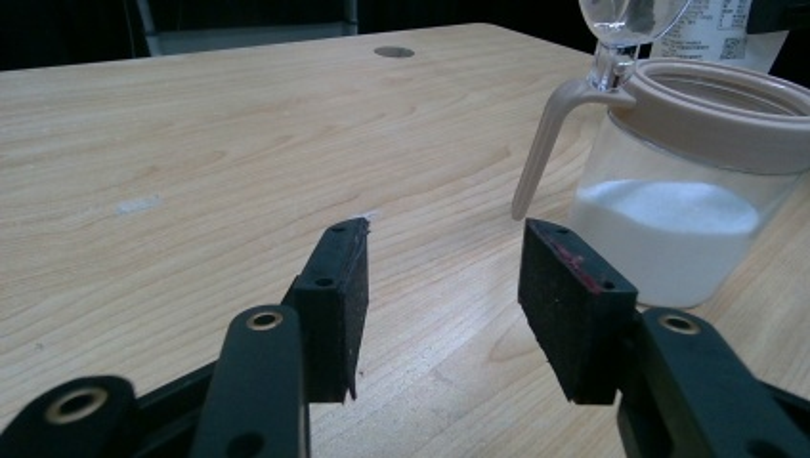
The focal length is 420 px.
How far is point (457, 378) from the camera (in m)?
0.159
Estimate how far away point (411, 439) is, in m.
0.140
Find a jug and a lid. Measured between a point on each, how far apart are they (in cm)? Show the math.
Jug: at (698, 159), depth ~ 15.2 cm
Lid: at (724, 115), depth ~ 14.2 cm
Offset in the image plane ~ 1.3 cm
Depth offset = 15.2 - 14.2 = 1.0 cm
Straight-line distance = sqrt(offset in the image plane**2 + depth offset**2) = sqrt(1.3**2 + 1.0**2) = 1.6 cm
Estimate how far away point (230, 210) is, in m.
0.232
